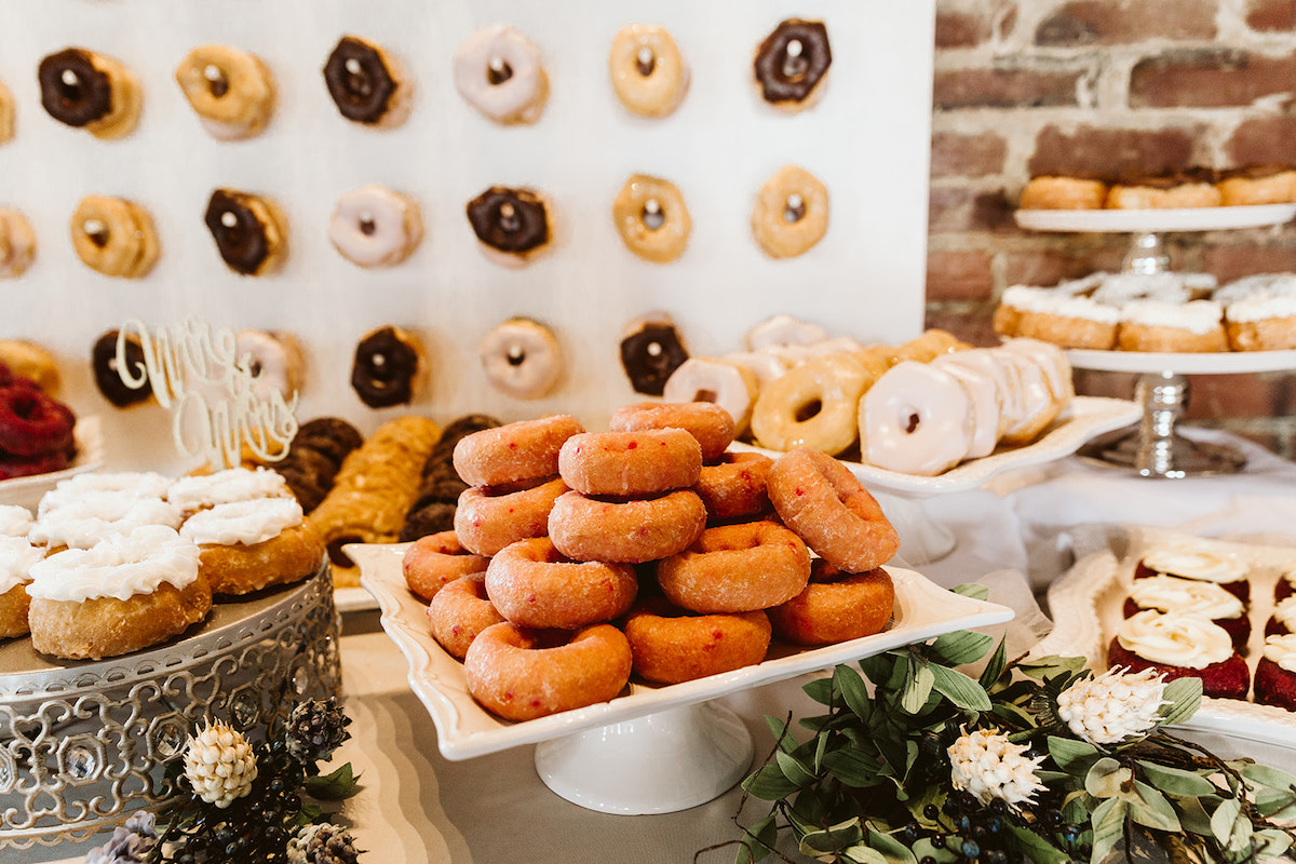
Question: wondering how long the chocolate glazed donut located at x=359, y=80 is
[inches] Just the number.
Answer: 3.1

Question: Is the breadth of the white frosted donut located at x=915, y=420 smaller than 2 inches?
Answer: no

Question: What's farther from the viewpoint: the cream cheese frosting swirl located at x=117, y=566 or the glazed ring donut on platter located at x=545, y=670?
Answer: cream cheese frosting swirl

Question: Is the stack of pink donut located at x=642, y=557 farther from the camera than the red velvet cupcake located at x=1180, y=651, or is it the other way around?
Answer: red velvet cupcake

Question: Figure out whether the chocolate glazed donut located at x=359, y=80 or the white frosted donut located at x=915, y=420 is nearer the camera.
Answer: white frosted donut

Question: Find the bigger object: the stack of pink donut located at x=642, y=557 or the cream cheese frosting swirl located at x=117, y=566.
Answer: stack of pink donut

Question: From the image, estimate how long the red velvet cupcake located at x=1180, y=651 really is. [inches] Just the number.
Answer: 3.1

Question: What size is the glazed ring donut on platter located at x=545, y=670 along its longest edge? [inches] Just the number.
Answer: 2.9

